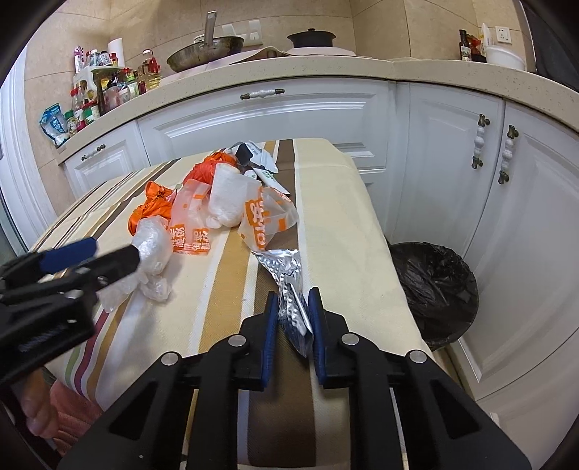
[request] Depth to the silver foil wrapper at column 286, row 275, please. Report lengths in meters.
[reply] 0.132 m from the camera.
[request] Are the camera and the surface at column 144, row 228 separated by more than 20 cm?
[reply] no
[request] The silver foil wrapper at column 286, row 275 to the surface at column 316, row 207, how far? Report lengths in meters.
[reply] 0.099 m or so.
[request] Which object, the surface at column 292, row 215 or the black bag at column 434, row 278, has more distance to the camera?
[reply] The black bag at column 434, row 278, by depth.
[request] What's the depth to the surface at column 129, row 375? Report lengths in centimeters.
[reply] Close to 9.1 cm.
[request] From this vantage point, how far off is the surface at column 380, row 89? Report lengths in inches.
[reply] Somewhere near 20.4 in.
